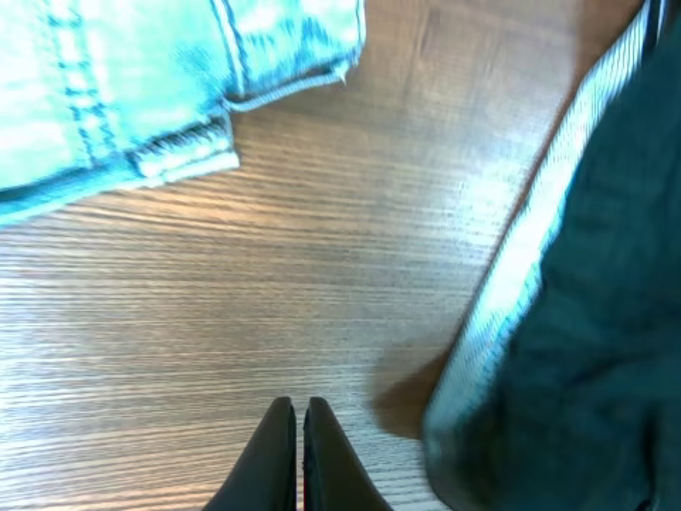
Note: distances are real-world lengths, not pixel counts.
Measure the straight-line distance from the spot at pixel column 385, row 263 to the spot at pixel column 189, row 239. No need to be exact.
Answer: roughly 9 centimetres
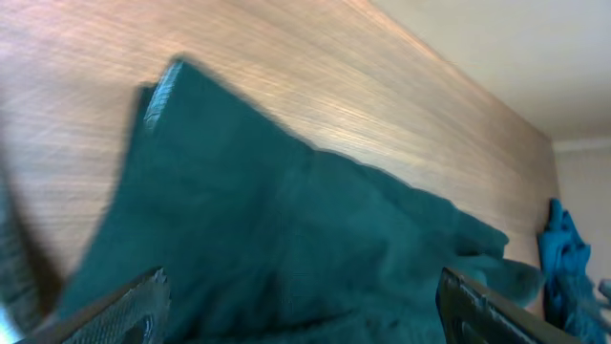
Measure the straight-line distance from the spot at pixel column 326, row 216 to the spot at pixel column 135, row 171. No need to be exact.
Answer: roughly 14 centimetres
